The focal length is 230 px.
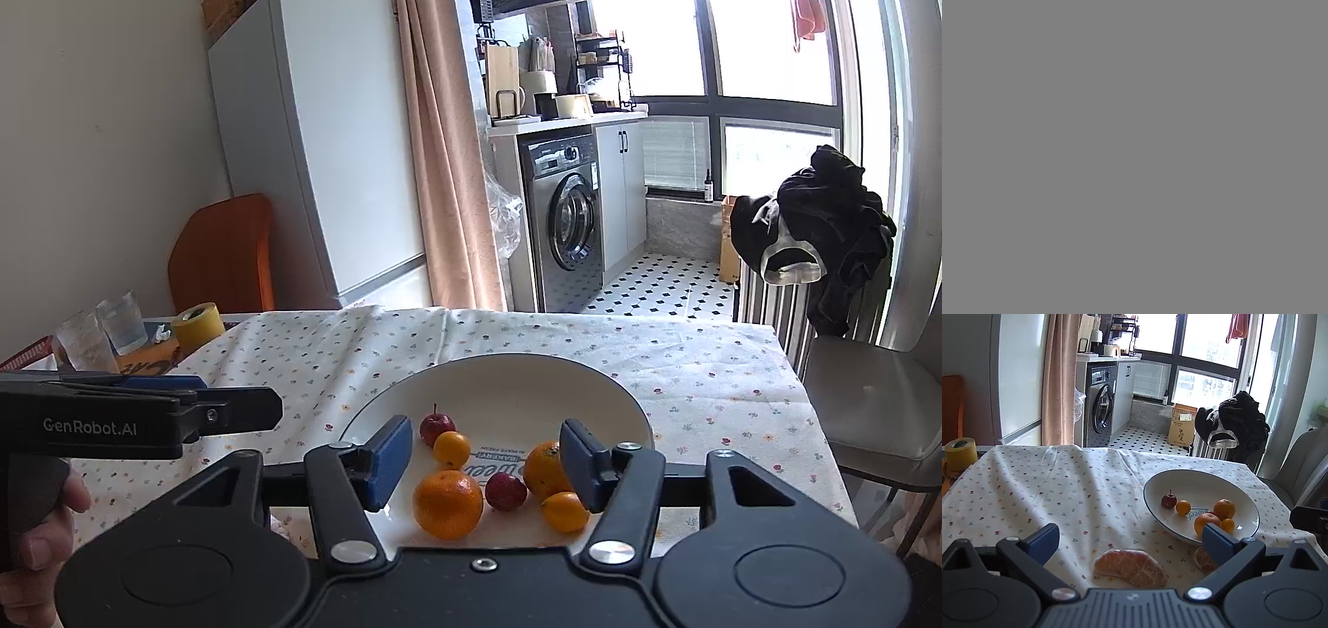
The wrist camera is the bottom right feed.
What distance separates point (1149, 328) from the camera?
2.552m

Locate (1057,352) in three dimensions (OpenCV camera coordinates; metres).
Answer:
(-0.415, -0.636, 1.085)

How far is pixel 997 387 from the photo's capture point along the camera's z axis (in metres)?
0.812

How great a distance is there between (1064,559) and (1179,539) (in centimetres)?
16.0

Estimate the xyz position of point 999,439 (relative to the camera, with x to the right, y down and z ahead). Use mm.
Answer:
(-616, -140, 924)

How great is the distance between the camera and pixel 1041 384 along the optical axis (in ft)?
3.668

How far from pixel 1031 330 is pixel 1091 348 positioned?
1206mm

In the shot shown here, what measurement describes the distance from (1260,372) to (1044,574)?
235.5cm

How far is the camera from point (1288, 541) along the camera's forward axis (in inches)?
13.78

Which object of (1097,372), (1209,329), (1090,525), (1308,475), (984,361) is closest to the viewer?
(1090,525)

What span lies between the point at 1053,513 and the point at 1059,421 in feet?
3.356

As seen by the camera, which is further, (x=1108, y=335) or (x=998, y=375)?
(x=1108, y=335)

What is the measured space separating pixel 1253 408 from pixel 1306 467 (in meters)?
0.460

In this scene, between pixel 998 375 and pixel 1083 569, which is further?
pixel 998 375

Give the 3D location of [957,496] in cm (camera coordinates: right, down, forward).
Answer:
(-32.1, 4.7, 32.9)

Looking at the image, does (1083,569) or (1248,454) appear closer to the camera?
(1083,569)

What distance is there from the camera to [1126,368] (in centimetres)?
233.3

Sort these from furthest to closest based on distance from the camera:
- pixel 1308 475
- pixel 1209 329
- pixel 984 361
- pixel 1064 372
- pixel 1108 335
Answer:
pixel 1108 335, pixel 1209 329, pixel 1064 372, pixel 1308 475, pixel 984 361

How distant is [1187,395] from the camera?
2824 mm

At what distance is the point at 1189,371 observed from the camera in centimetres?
266.9

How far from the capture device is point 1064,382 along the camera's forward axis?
1219mm

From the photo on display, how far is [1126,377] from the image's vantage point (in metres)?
2.449

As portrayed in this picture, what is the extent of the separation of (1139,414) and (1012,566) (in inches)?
117.77
